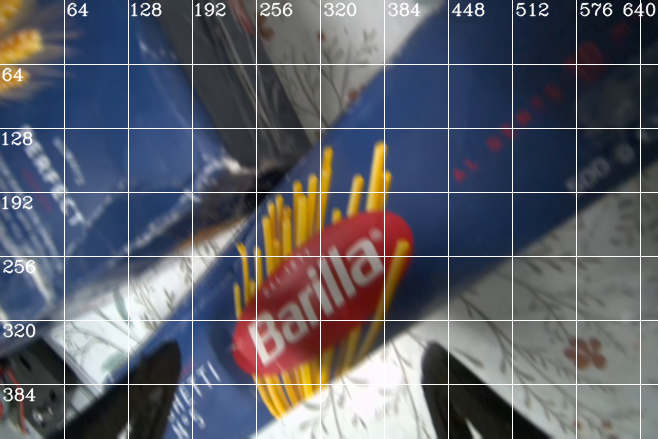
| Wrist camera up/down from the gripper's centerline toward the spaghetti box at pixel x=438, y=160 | Up |
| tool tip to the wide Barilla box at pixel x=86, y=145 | 9.1 centimetres |
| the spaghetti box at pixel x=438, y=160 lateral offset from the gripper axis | Right: 3.9 centimetres |
